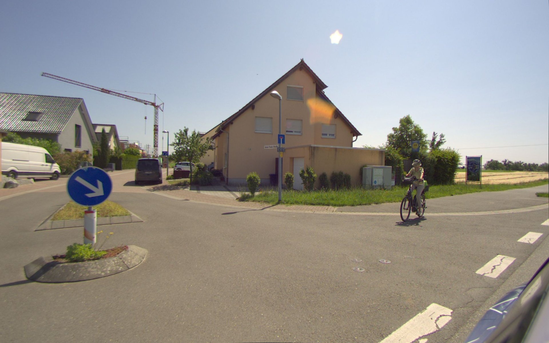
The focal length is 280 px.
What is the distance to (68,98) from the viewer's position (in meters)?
33.8

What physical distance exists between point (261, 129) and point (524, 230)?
58.3 ft

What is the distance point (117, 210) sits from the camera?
837 cm

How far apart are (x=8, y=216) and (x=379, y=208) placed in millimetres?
12229

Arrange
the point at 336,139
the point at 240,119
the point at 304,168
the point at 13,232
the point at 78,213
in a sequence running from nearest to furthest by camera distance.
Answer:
1. the point at 13,232
2. the point at 78,213
3. the point at 304,168
4. the point at 240,119
5. the point at 336,139

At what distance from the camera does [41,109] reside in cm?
3144

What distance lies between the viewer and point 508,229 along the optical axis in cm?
712

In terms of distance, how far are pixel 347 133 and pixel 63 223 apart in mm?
22916

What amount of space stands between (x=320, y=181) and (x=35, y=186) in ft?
59.8

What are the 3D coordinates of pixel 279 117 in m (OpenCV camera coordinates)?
(0.70, -3.97, 22.97)

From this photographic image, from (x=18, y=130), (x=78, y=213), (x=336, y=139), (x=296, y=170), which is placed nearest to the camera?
(x=78, y=213)

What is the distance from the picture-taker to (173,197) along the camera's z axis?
1581cm

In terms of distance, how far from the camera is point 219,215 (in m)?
9.17

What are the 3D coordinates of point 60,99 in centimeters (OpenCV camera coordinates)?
(-2463, -770, 3329)

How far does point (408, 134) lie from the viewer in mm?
23661

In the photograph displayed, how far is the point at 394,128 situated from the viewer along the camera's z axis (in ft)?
81.9

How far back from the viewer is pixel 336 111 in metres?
25.3

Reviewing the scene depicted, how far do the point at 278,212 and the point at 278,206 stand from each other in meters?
1.70

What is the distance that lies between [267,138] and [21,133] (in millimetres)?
25478

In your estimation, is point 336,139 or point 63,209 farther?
point 336,139

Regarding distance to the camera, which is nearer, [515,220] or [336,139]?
[515,220]

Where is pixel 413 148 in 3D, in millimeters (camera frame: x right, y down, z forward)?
(11208, -1465, 22271)

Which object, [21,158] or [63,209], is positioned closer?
[63,209]
